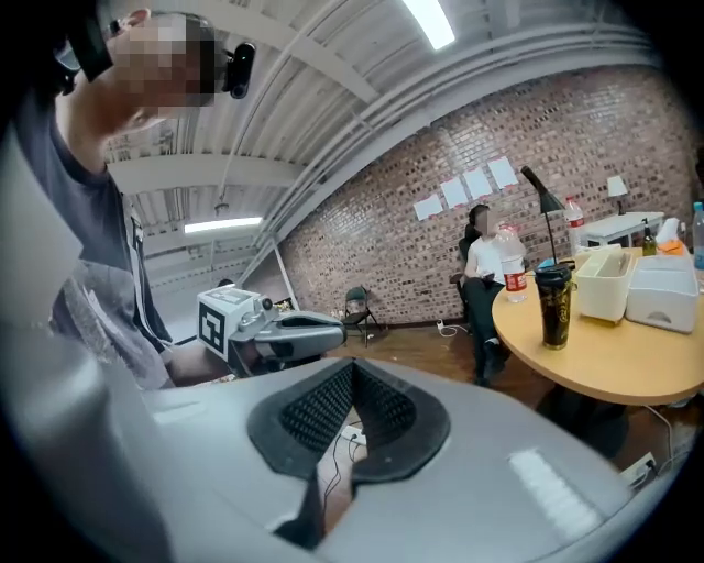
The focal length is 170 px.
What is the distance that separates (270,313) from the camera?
0.722ft

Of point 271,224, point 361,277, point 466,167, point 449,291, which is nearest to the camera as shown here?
point 466,167

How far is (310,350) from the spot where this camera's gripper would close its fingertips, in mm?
88

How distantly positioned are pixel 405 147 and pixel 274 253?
146.37 inches

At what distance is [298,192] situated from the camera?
97.42 inches

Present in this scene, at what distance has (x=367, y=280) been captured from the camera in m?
2.532

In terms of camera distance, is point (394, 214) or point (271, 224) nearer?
point (394, 214)

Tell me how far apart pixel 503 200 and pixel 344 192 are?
2.044 meters

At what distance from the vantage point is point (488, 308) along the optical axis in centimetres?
83.6

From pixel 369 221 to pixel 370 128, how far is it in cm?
118.1

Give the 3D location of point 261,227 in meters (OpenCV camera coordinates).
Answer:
(-2.107, -1.109, 3.329)

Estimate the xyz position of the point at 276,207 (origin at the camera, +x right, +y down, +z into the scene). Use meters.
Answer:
(-1.423, -1.252, 2.695)

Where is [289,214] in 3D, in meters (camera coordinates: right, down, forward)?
(-1.405, -1.320, 3.285)

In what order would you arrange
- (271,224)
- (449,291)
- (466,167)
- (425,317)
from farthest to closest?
1. (271,224)
2. (425,317)
3. (449,291)
4. (466,167)

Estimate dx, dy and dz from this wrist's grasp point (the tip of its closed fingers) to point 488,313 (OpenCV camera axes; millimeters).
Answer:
(796, 168, 708)

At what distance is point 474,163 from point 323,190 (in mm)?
2200

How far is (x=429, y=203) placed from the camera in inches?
66.97

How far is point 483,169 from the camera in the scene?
1.248 m

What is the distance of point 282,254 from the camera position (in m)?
3.930

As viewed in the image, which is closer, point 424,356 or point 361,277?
point 424,356

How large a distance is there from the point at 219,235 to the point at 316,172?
8.730 feet

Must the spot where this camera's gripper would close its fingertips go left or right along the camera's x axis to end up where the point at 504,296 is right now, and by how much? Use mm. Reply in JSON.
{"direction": "right", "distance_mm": 669}

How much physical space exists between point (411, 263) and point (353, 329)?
163.6 centimetres

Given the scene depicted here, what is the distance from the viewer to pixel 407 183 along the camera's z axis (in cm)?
178.1

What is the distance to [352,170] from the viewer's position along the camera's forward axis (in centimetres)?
216.4

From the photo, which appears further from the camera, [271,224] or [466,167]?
[271,224]

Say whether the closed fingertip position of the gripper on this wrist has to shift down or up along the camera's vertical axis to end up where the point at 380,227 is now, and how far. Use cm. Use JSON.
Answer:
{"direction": "up", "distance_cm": 72.3}
